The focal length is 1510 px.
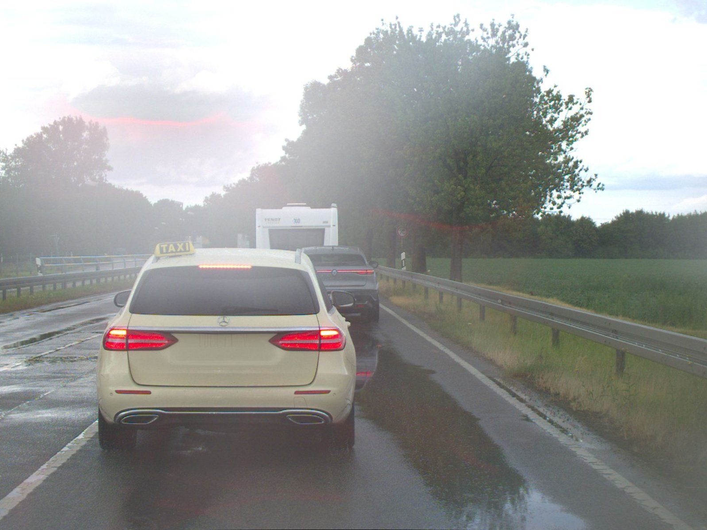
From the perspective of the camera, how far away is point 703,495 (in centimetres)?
910

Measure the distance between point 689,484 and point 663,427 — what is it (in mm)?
2465

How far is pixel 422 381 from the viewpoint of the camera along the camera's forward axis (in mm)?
9934

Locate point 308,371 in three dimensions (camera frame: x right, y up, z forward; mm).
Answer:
(-295, -694, 9949)

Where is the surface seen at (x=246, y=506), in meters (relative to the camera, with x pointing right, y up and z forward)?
(-0.66, -1.49, 9.37)

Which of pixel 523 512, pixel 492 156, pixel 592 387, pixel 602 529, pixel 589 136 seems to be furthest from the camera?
pixel 589 136

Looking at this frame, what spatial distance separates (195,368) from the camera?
990 centimetres

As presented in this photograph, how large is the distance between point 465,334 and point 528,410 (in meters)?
10.2

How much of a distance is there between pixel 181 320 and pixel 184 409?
583mm

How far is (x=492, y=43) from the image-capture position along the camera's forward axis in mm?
65437

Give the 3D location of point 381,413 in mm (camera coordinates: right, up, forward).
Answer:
(184, -967, 9940)

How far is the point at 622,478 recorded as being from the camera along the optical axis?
988cm

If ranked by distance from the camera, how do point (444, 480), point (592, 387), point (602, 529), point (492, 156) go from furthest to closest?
1. point (492, 156)
2. point (592, 387)
3. point (444, 480)
4. point (602, 529)

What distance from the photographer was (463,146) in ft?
191

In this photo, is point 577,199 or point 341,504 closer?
point 341,504

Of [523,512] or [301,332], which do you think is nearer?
[523,512]

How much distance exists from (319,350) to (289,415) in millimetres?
460

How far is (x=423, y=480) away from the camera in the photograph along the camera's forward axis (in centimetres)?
973

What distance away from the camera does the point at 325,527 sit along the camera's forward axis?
8082 millimetres

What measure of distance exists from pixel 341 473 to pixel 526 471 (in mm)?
1247

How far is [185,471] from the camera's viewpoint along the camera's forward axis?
991 cm

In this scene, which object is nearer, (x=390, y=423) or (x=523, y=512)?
(x=523, y=512)

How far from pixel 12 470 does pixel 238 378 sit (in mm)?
1699
